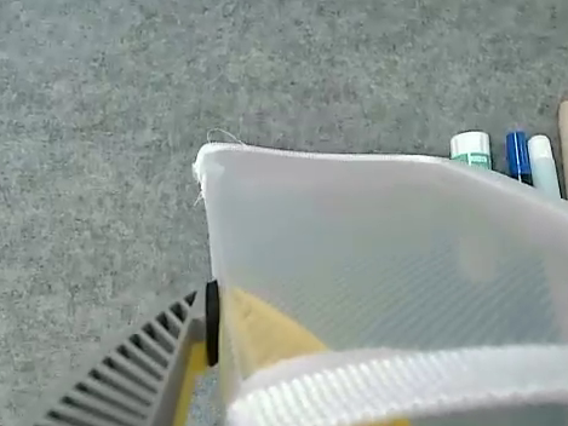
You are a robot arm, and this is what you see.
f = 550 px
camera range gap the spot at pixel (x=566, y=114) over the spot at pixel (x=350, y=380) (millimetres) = 233
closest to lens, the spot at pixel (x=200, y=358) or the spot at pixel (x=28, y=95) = spot at pixel (x=200, y=358)
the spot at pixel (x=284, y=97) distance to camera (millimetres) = 315
